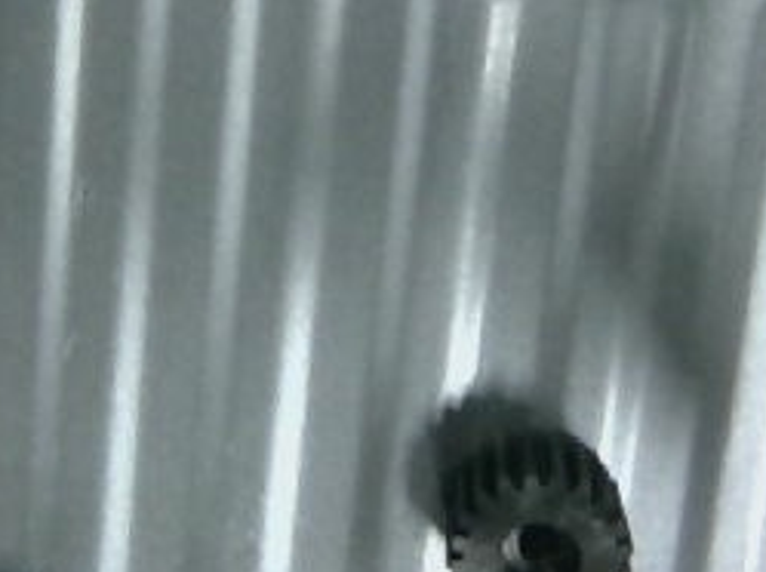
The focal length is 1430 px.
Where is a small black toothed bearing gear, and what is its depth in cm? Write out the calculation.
Location: (536, 530)
Edge pixels: (451, 556), (621, 513)
Span in pixels = sqrt((621 - 451)^2 + (556 - 513)^2) = 175 px
True span: about 2.1 cm
Depth = focal length * true span / span in pixels = 1430 * 2.1 / 175 = 17.2 cm
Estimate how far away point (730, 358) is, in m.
0.175
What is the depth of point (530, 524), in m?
0.169
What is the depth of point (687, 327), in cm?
17.4
